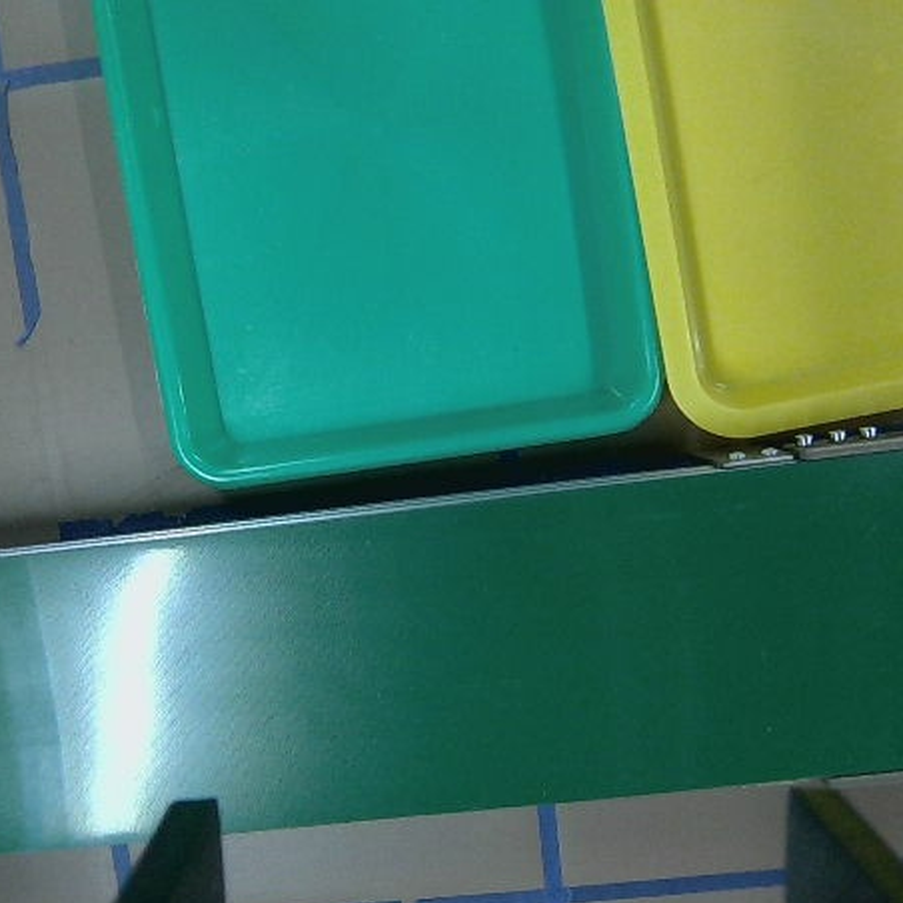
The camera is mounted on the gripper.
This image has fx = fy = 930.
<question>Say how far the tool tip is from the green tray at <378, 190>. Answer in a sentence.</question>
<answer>From the fingertips, the distance to the green tray at <378, 190> comes to 37.7 centimetres.</answer>
